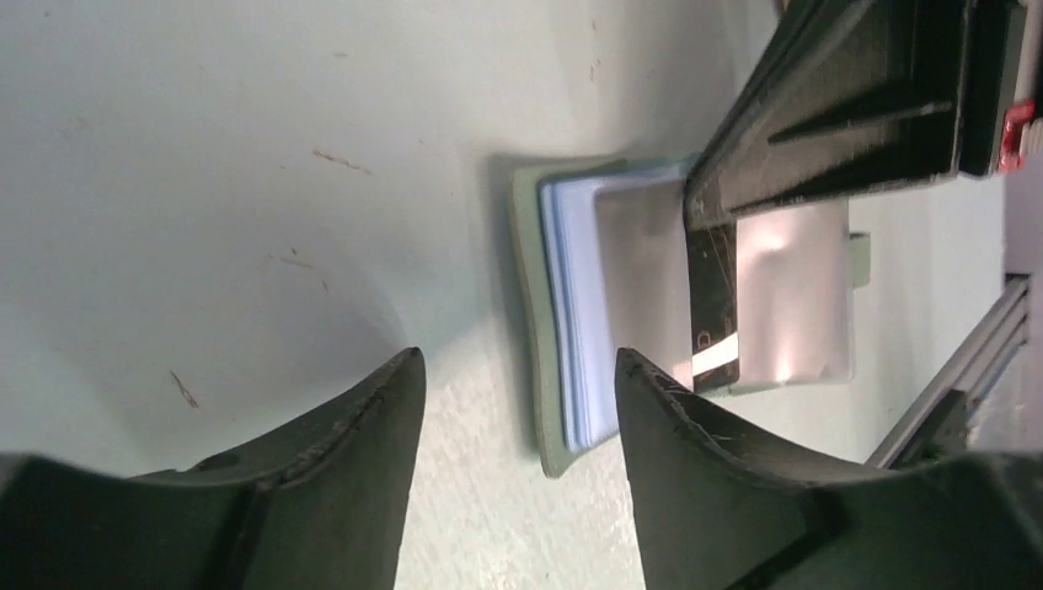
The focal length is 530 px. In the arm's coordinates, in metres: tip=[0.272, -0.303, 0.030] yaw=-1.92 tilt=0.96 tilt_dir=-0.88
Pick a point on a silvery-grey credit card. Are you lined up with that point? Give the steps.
Silvery-grey credit card: at (787, 295)
Where the gripper would land if lowered vertically: (477, 348)
Gap right in the picture: about 0.120 m
Gap up in the picture: about 0.012 m
Picture right, in the arm's axes = (cos(yaw), sin(yaw)) = (cos(-1.92), sin(-1.92)) = (-0.342, -0.940)
Picture up, in the arm's axes = (-sin(yaw), cos(yaw)) = (0.940, -0.342)
Move = gap right * picture right + gap up * picture up = 0.120 * (-0.342, -0.940) + 0.012 * (0.940, -0.342) = (-0.030, -0.117) m
Goal = tip + move = (0.272, -0.303) + (-0.030, -0.117) = (0.242, -0.420) m
Length of the move = sqrt((-0.030)^2 + (-0.117)^2) = 0.121 m
Lined up (within 0.02 m)? 0.121 >= 0.02, so no
